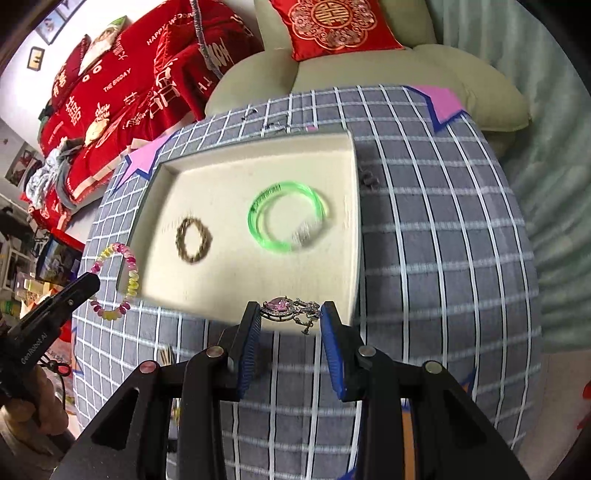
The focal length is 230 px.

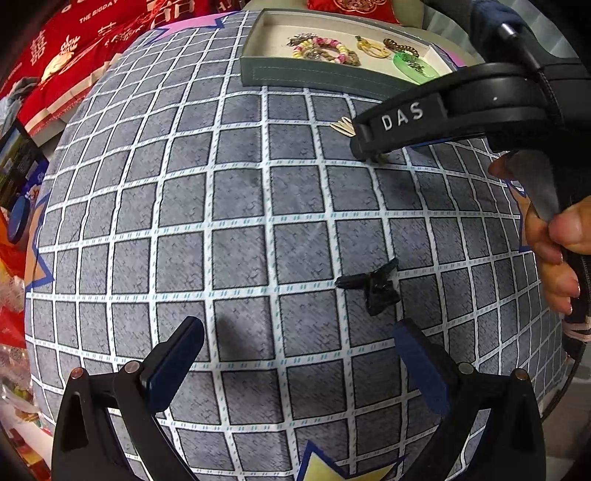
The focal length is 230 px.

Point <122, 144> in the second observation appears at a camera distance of 12.1 centimeters.
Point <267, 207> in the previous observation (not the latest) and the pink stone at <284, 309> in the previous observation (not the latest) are 14.9 centimeters apart.
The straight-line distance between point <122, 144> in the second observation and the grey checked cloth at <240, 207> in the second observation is 11.3 centimeters.
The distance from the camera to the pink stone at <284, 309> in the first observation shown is 12.5 centimeters.
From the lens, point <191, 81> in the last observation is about 14.0 centimeters away.
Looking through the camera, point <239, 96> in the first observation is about 49.1 centimeters away.
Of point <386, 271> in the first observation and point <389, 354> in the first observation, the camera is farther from point <386, 271> in the first observation.
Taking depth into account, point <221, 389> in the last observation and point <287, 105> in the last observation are 22.1 centimeters apart.
